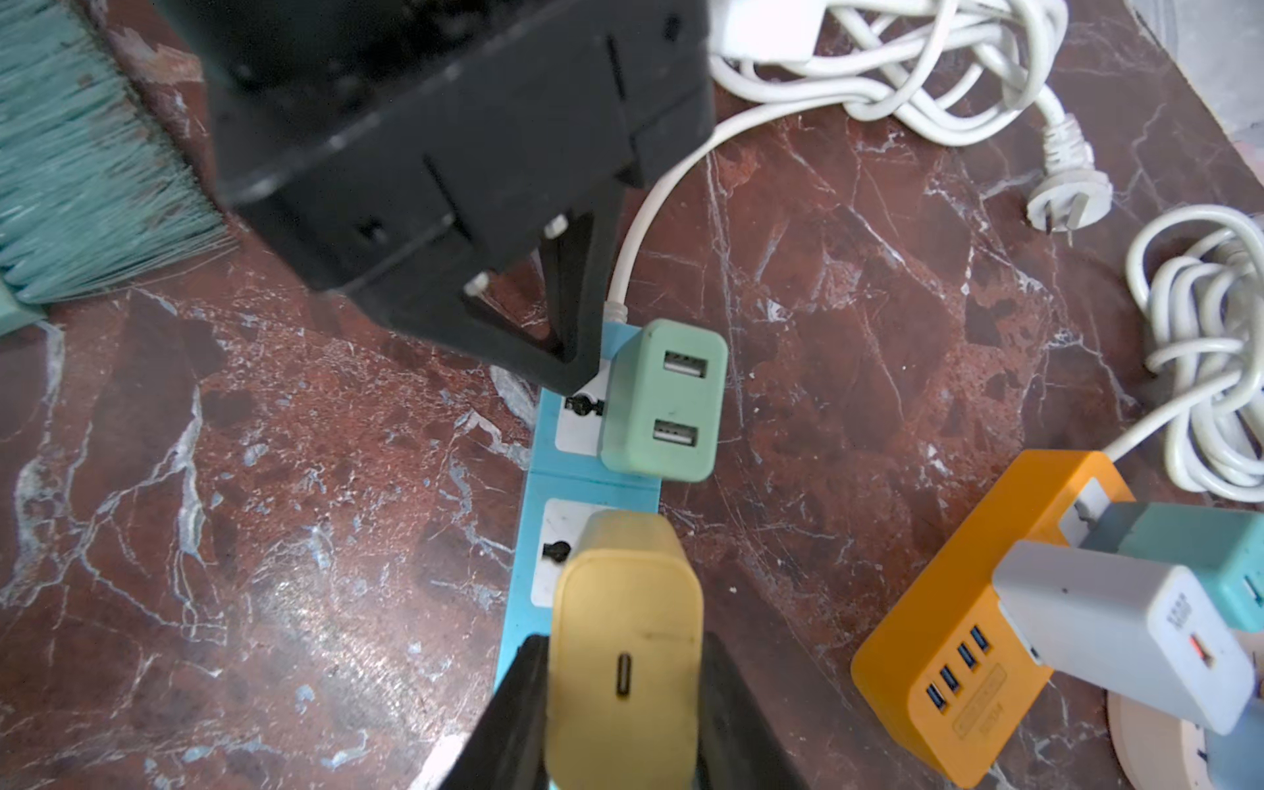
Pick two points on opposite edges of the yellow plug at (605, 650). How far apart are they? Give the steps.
Physical size ≈ 2.7 cm
Opposite edges: (549, 648), (701, 654)
Apparent size = √((701 - 549)² + (654 - 648)²) = 152 px
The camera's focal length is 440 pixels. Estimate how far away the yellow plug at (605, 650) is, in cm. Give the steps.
Depth = focal length × physical size / apparent size = 440 × 2.7 / 152 = 7.8 cm
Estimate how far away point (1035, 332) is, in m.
0.256
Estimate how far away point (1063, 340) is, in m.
0.260
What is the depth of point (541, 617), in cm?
15.1
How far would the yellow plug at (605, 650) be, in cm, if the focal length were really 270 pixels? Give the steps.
Depth = focal length × physical size / apparent size = 270 × 2.7 / 152 = 4.8 cm
